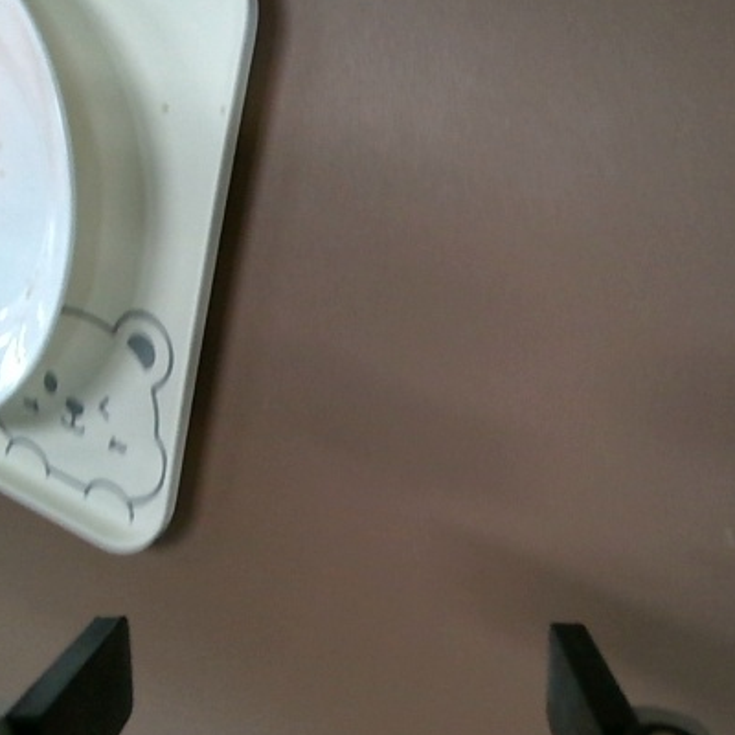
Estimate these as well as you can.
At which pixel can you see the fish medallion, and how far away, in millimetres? I can't answer that: there isn't a fish medallion in the photo.
sideways offset the tray at pixel (169, 212) vs gripper
Answer in millimetres. No need to be exact. For the tray at pixel (169, 212): 80 millimetres to the left.
